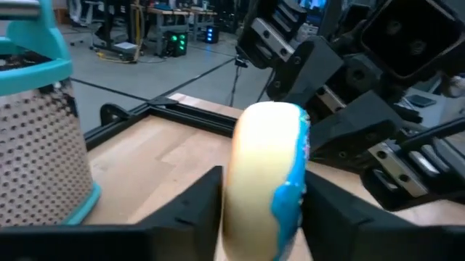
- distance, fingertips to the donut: 3 centimetres.
